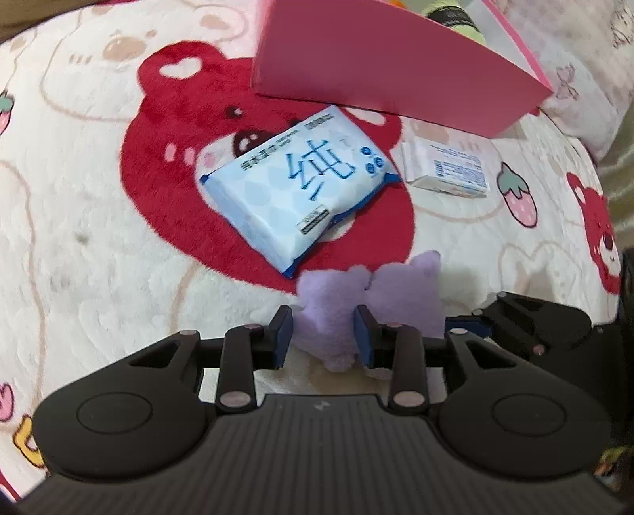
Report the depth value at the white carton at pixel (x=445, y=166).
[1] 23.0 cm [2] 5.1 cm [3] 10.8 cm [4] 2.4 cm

1

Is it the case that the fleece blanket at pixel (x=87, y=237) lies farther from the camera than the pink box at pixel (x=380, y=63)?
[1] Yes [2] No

2

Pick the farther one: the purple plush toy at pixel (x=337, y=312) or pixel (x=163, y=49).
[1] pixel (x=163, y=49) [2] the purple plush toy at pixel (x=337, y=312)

1

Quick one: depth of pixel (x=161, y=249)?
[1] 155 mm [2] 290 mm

1

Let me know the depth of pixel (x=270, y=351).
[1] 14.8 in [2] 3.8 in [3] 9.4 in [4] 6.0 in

2

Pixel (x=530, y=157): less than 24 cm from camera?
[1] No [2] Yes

1

